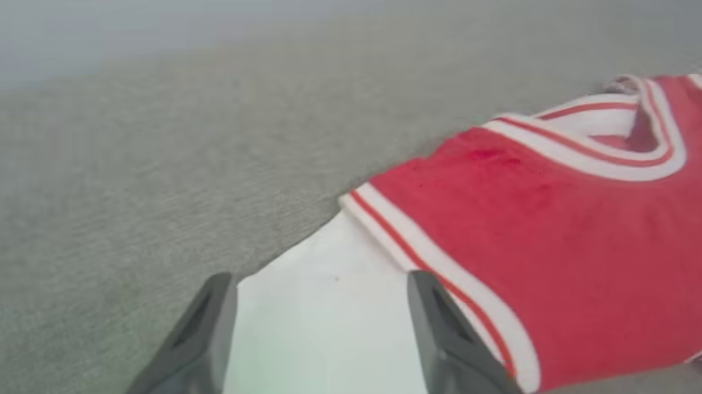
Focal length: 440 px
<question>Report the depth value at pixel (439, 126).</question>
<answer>In camera coordinates, pixel (439, 126) has a depth of 28 centimeters.</answer>
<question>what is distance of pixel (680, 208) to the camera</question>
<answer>The scene depth at pixel (680, 208) is 25 centimeters.</answer>
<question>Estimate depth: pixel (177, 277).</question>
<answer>The range from the camera to pixel (177, 277) is 19 centimeters.</answer>
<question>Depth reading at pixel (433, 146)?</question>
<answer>From the lens, pixel (433, 146) is about 27 centimeters away.</answer>
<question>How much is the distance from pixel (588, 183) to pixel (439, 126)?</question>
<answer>Straight-line distance, pixel (588, 183) to pixel (439, 126): 9 centimeters.</answer>
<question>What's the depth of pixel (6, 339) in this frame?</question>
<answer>Pixel (6, 339) appears at a camera distance of 16 centimeters.</answer>
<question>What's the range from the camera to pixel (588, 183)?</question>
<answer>The camera sees pixel (588, 183) at a depth of 25 centimeters.</answer>
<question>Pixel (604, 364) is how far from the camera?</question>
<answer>Pixel (604, 364) is at a depth of 19 centimeters.</answer>
